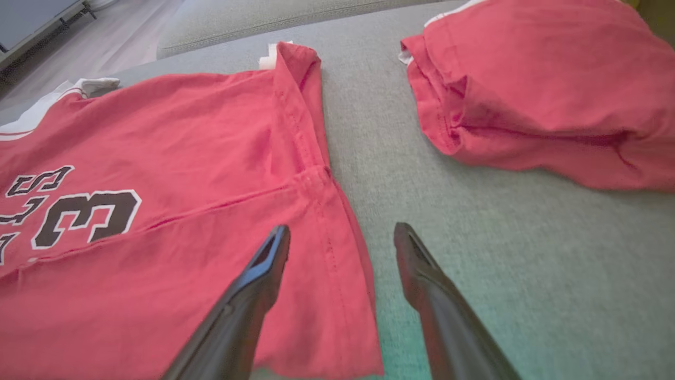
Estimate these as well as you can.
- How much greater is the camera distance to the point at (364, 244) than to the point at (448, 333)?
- The point at (364, 244) is farther from the camera than the point at (448, 333) by 70 mm.
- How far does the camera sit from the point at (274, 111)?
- Relative to the camera, the point at (274, 111) sits at a depth of 167 mm.
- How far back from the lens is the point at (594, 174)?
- Measured from the camera, the point at (594, 174) is 131 mm away.
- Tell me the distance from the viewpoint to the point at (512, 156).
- Measured from the camera, the point at (512, 156) is 139 mm away.
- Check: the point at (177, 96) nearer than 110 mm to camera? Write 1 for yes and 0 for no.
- 0
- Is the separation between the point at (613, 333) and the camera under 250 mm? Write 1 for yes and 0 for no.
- 1
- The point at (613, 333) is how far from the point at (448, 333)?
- The distance separating the point at (448, 333) and the point at (613, 333) is roughly 99 mm.
